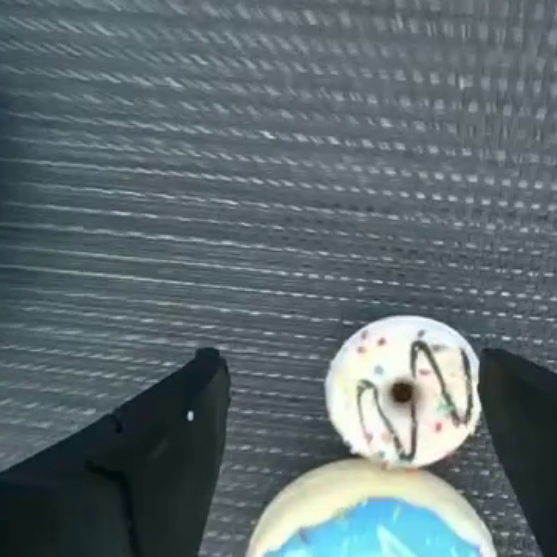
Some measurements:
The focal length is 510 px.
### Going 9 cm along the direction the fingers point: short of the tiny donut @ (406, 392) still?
No.

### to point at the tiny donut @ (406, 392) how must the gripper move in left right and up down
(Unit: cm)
right 2.1, then down 3.2

